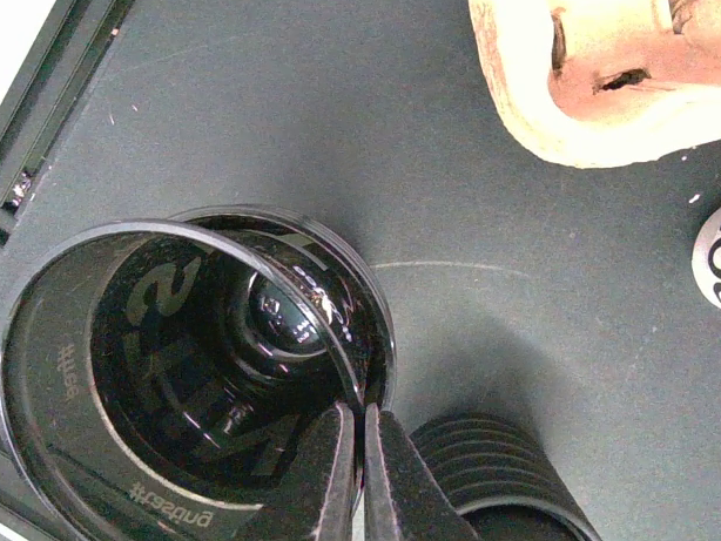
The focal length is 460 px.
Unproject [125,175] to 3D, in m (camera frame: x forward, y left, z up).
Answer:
(0.233, 0.120, 0.049)

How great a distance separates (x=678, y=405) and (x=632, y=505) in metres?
0.061

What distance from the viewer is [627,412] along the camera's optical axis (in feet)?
0.795

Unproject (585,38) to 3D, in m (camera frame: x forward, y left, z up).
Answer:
(0.184, -0.090, 0.093)

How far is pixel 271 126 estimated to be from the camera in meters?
0.227

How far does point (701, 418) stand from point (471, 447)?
0.437 feet

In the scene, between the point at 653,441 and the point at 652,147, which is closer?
the point at 652,147

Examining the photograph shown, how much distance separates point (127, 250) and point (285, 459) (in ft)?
0.258

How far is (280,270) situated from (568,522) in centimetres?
15.8

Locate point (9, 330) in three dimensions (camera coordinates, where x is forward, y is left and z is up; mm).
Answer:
(103, 80, -14)

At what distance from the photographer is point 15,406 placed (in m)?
0.108

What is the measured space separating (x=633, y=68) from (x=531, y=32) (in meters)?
0.063

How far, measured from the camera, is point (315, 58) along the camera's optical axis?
0.222 metres

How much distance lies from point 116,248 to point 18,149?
18.5 cm

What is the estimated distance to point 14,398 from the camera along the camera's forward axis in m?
0.108

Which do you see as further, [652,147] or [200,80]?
[200,80]

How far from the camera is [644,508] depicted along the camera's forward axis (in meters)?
0.250

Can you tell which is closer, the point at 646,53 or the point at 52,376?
the point at 52,376

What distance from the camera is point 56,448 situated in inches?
4.43

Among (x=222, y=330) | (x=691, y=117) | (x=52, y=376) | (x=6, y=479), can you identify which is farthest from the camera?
(x=6, y=479)

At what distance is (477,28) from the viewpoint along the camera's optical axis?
0.575 ft

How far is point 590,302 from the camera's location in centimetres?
23.5

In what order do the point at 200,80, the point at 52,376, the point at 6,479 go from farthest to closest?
1. the point at 6,479
2. the point at 200,80
3. the point at 52,376
